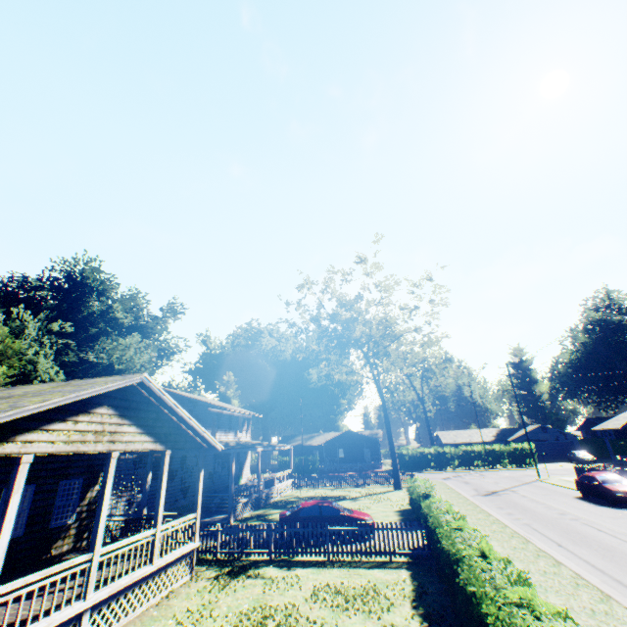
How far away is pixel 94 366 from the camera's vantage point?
37.4 meters

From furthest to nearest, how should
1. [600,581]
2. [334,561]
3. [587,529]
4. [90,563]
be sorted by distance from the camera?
[587,529] > [334,561] > [600,581] > [90,563]

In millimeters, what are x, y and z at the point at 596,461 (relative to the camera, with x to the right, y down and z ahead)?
(42064, 22089, 46656)

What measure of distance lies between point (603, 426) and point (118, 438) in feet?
130

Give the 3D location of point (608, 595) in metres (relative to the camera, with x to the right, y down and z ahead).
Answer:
(8.30, 7.91, 8.80)

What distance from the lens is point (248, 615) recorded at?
29.3 feet

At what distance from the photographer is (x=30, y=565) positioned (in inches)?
430

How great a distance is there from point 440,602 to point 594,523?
41.9 ft

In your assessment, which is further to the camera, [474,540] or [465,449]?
[465,449]

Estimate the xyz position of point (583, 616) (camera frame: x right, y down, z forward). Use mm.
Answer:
(6756, 7590, 7848)

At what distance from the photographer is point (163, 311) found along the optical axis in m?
47.7

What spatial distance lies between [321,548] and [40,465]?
12063 mm

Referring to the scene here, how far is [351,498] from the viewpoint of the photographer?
27078mm

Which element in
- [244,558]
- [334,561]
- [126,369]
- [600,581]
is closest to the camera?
[600,581]

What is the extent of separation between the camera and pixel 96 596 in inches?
317

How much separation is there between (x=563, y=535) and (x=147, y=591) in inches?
685

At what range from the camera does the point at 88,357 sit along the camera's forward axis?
129 feet

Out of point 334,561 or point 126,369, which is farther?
point 126,369

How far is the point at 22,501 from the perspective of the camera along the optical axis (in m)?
14.5

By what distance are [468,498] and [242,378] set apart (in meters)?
62.1

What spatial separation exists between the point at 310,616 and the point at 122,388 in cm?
851

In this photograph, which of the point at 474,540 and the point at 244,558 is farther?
the point at 244,558

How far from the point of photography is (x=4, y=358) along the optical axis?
89.4 ft
